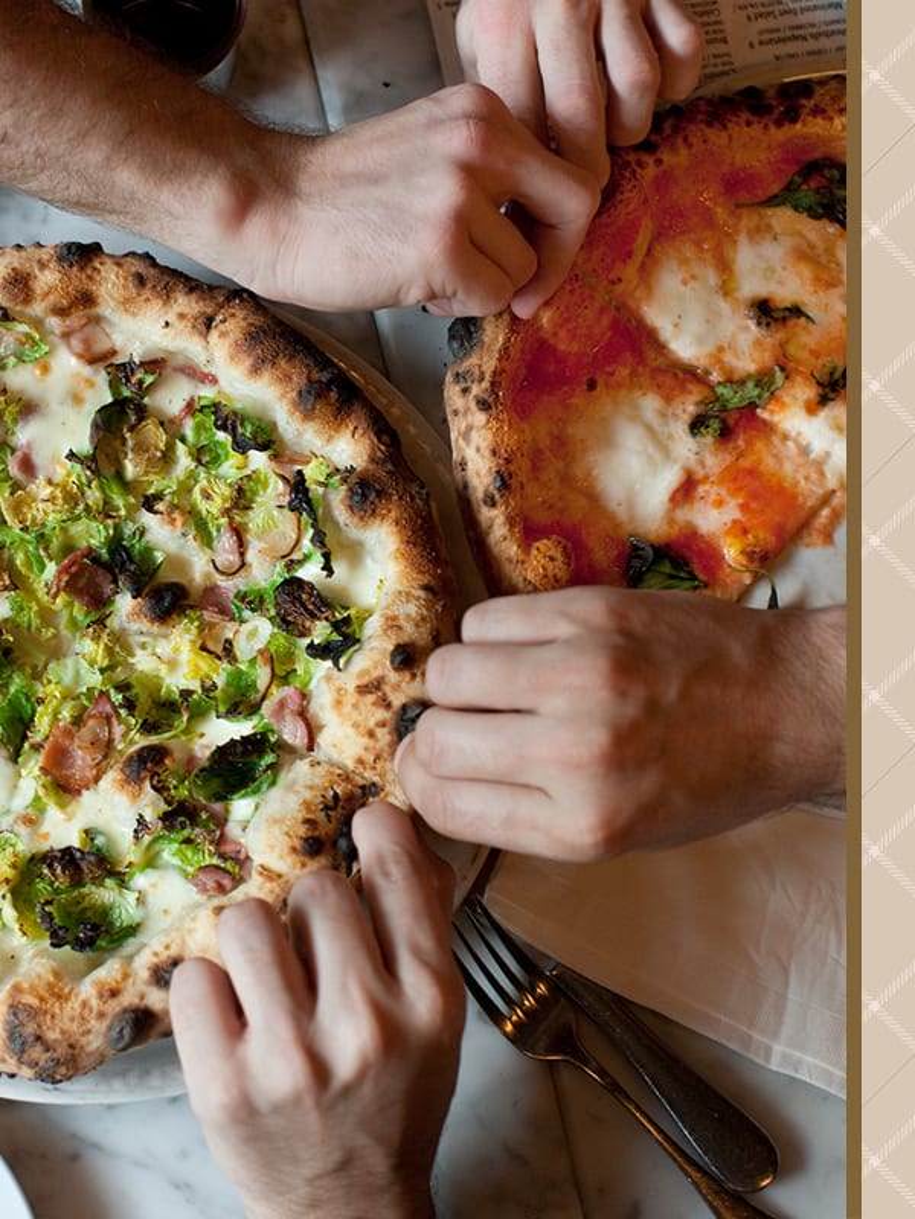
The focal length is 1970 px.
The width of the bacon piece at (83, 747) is 0.030 m.
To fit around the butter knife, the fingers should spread 0.020 m.
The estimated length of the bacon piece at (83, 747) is 0.044 m.
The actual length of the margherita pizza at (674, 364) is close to 0.279 m.
